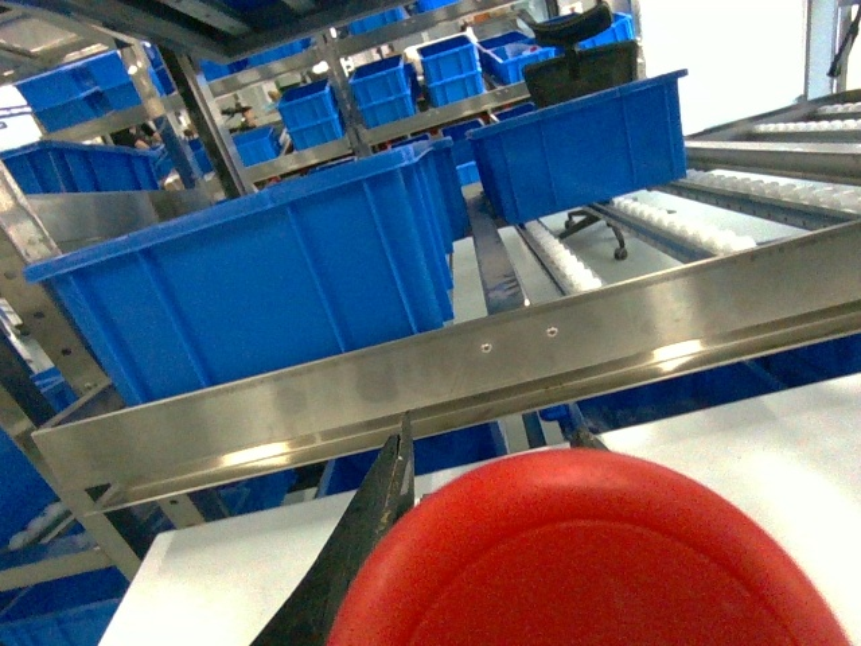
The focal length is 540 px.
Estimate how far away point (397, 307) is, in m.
0.45
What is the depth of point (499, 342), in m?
0.46
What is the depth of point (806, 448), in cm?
46.6
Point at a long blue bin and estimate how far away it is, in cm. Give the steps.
Position in the image: (312, 268)
Edges: (235, 200), (283, 366)
Size in the image = √((283 - 235)² + (366 - 200)²) = 173 px
Actual size ≈ 14.5 cm
Depth = focal length × actual size / size in the image = 540 × 14.5 / 173 = 45.3 cm
